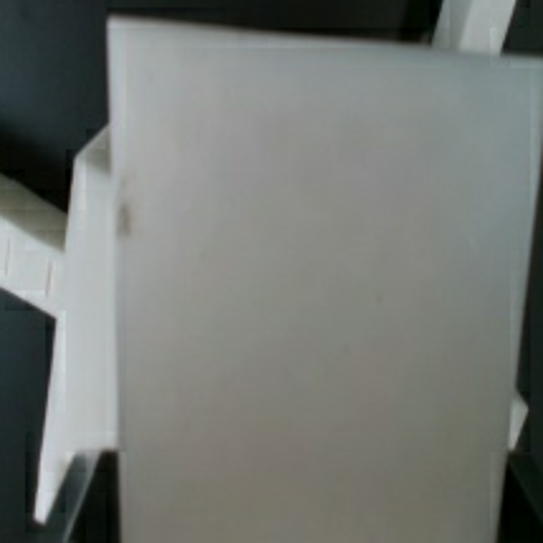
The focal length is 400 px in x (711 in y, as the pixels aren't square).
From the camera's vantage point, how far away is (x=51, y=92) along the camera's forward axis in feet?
0.690

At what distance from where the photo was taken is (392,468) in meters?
0.071

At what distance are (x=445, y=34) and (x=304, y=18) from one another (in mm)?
73

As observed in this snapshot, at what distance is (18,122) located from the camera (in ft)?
0.695

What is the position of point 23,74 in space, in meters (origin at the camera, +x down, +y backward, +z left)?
(-0.058, -0.207, 0.129)

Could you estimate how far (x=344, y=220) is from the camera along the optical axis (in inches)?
2.53

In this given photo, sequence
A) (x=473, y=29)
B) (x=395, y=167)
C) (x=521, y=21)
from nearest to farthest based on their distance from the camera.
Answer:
(x=395, y=167) < (x=473, y=29) < (x=521, y=21)

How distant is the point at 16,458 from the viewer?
0.821ft

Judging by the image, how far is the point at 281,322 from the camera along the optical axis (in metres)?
0.066

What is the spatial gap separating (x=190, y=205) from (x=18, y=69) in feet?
0.635

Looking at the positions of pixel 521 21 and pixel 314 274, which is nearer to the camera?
pixel 314 274

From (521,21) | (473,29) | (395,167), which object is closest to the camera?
(395,167)

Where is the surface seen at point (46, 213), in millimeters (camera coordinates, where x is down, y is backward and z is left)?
(-18, -215, 121)

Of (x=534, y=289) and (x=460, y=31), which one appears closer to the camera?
(x=460, y=31)

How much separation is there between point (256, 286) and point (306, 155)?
0.047 ft

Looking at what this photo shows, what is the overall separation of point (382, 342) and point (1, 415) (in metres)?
0.258

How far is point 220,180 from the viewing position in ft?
0.205

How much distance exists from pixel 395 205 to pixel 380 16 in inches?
6.70

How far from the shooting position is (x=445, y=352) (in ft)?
0.226

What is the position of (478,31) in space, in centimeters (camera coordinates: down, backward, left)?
(-6.4, -19.0, -9.9)

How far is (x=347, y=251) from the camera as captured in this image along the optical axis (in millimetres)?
65

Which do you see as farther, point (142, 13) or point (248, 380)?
point (142, 13)

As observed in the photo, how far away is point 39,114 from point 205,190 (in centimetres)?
19.1
